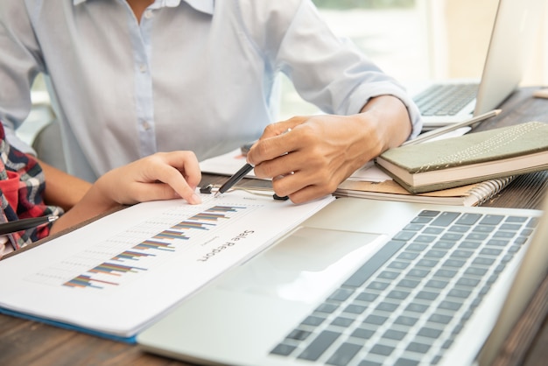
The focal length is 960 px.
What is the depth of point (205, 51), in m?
1.219
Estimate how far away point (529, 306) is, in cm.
63.9
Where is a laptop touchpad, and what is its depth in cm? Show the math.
Location: (304, 264)
Edge pixels: (220, 287), (384, 240)
Size in the image = √((384 - 220)² + (287 - 240)²) = 171 px
True size ≈ 12.8 cm
Distance = focal length × true size / size in the image = 960 × 12.8 / 171 = 71.9 cm
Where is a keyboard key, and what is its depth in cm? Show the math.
Location: (319, 345)
Edge pixels: (303, 359), (334, 332)
Size in the image = √((334 - 303)² + (359 - 332)²) = 41 px
True size ≈ 2.6 cm
Distance = focal length × true size / size in the image = 960 × 2.6 / 41 = 60.9 cm
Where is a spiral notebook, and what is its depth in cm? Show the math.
Location: (429, 197)
Edge pixels: (334, 192), (499, 192)
Size in the image = 499 - 334 = 165 px
True size ≈ 14.4 cm
Distance = focal length × true size / size in the image = 960 × 14.4 / 165 = 83.8 cm
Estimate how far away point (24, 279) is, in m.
0.759
